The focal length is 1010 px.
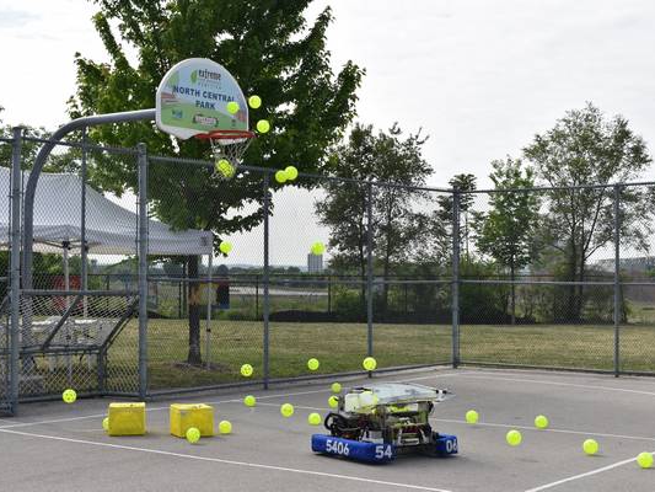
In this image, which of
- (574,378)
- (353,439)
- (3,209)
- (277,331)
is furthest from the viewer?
(277,331)

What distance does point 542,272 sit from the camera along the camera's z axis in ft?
73.0

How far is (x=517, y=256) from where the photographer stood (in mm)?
23219

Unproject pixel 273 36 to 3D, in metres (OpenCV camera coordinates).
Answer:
(-1.03, -3.97, 19.19)

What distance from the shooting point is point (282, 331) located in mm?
25752

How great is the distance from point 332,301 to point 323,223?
5.50m

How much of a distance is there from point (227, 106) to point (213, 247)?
259cm

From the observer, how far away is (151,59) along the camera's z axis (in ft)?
61.2

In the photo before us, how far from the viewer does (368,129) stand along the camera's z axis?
46593 millimetres

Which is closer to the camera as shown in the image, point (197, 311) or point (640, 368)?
point (197, 311)

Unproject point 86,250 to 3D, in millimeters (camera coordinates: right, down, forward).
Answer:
(-3963, 71, 16603)

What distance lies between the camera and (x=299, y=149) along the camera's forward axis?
19.2 meters

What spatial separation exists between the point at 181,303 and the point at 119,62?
470 cm

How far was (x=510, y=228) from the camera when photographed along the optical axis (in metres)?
23.7

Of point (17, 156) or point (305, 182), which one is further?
point (305, 182)

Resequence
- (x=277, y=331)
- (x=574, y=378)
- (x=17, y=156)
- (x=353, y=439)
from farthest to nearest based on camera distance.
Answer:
(x=277, y=331) > (x=574, y=378) > (x=17, y=156) > (x=353, y=439)

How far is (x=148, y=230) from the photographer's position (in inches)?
617

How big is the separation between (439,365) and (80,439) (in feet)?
37.0

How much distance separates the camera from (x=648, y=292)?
2122 centimetres

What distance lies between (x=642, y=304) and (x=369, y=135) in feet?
85.2

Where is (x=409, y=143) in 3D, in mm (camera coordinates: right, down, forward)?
(3799, -4736, 46776)

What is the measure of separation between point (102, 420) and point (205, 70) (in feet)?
19.3

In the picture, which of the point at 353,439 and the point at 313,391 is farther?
the point at 313,391
